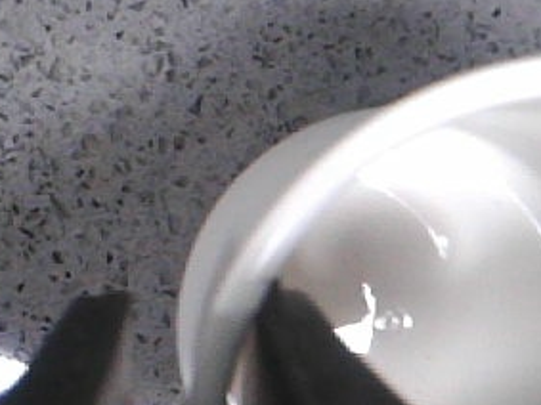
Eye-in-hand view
**Question:** does the spot at pixel [312, 312] exceed 7 cm in distance from the camera
Write 1 for yes and 0 for no.
**Answer:** 1

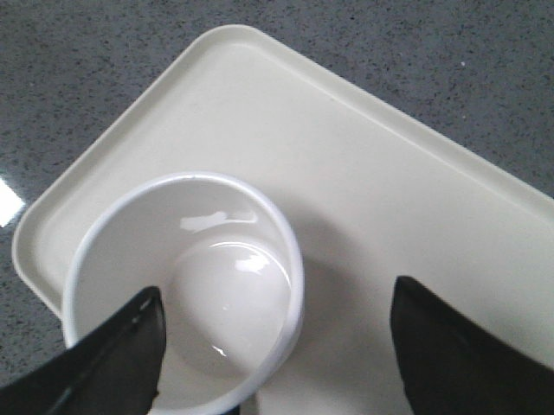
**Question:** does the spot at pixel [411, 222] exceed 10 cm in distance from the camera
Write 1 for yes and 0 for no.
**Answer:** 1

